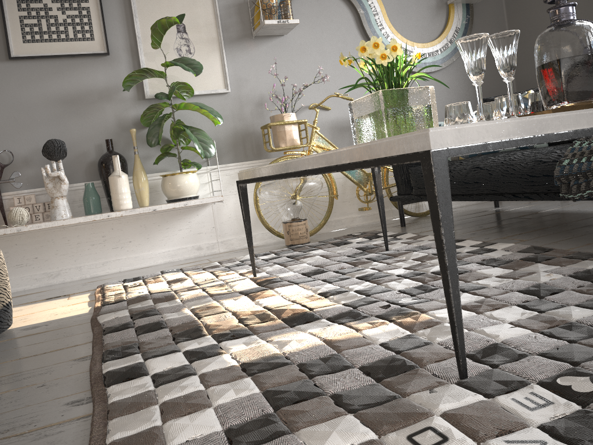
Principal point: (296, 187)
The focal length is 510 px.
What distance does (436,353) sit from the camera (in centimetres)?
119

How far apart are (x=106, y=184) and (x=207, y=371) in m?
2.20

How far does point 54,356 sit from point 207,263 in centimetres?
152

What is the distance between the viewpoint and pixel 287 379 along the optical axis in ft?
3.59

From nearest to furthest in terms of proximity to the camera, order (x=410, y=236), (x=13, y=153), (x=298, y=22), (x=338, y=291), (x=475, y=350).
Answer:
(x=475, y=350)
(x=338, y=291)
(x=410, y=236)
(x=13, y=153)
(x=298, y=22)

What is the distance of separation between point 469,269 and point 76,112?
101 inches

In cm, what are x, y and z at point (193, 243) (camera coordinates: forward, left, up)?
(349, 70, -38)

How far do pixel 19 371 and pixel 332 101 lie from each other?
289cm

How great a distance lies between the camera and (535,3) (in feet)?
13.8

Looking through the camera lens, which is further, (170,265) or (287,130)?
(287,130)

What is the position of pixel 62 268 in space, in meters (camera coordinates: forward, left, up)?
(3.19, 1.46, -0.51)

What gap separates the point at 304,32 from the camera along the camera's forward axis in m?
3.83

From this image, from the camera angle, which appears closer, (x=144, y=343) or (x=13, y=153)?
(x=144, y=343)

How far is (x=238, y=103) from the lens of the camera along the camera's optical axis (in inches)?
143

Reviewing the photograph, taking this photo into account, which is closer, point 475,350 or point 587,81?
point 475,350

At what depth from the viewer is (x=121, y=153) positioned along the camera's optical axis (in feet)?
11.0

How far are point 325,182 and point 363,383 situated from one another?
2851mm

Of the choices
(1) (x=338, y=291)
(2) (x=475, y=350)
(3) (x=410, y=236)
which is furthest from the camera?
(3) (x=410, y=236)

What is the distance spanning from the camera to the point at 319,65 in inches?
152

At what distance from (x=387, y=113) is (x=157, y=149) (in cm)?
217

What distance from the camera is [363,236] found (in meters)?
3.14

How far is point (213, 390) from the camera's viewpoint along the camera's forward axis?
1.09 meters

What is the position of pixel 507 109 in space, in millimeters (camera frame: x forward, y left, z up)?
(1415, -583, 216)
